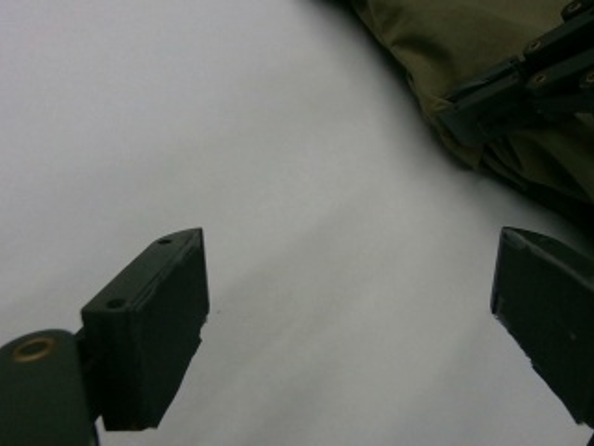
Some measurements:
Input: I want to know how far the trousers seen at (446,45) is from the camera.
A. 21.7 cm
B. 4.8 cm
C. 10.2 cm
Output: A.
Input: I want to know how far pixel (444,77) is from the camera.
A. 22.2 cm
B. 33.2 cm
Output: A.
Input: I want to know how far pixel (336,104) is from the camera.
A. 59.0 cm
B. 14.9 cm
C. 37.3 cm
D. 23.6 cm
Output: D.
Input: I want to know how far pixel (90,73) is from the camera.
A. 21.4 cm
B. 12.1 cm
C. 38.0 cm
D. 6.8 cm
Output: A.
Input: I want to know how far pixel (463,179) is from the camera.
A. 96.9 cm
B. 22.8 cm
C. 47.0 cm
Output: B.
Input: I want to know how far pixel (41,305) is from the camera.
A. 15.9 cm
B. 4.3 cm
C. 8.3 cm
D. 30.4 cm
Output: A.
